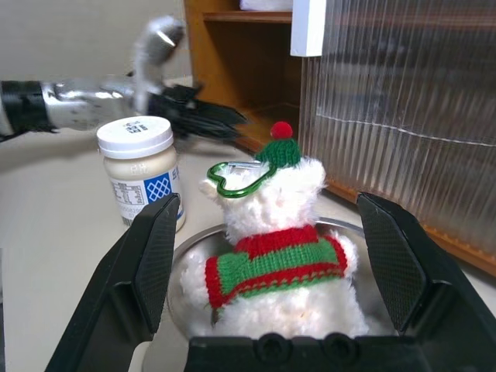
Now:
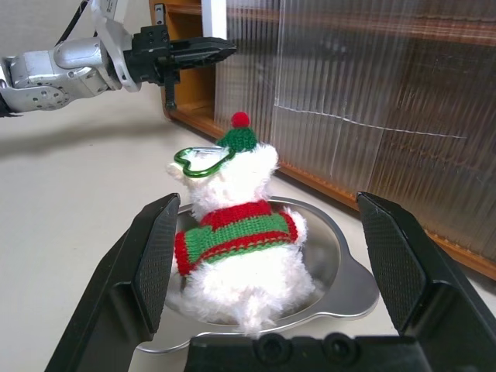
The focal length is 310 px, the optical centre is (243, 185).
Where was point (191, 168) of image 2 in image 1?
[226, 186]
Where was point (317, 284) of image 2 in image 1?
[373, 326]
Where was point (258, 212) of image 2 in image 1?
[303, 240]
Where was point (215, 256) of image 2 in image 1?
[253, 290]
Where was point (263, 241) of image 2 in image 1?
[309, 275]
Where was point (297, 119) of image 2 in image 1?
[345, 130]
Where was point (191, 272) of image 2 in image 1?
[223, 306]
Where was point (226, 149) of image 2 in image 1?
[266, 164]
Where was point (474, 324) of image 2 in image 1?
on the gripper
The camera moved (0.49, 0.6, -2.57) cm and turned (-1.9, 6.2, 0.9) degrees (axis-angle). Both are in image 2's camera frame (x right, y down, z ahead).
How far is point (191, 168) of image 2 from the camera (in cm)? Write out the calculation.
In image 1: (226, 186)
Lens distortion: small
Without the rotation = (226, 186) rotated by (1.9, -6.2, -0.9) degrees = (192, 176)
Disparity in y = 176 - 168 = 8 px, too small to triangulate
Depth by eye ≈ 19.8 cm
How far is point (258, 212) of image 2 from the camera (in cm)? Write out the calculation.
In image 1: (303, 240)
Lens distortion: small
Without the rotation = (303, 240) rotated by (1.9, -6.2, -0.9) degrees = (269, 228)
Disparity in y = 228 - 212 = 16 px
Pixels from centre = 228 - 185 = 43 px
Depth = (focal length · move down - pixels from centre · move ahead) / disparity = (310 · 0.6 - 43 · (-2.57)) / 16 = (186 - (-110.51)) / 16 = 296.51 / 16 = 18.5 cm
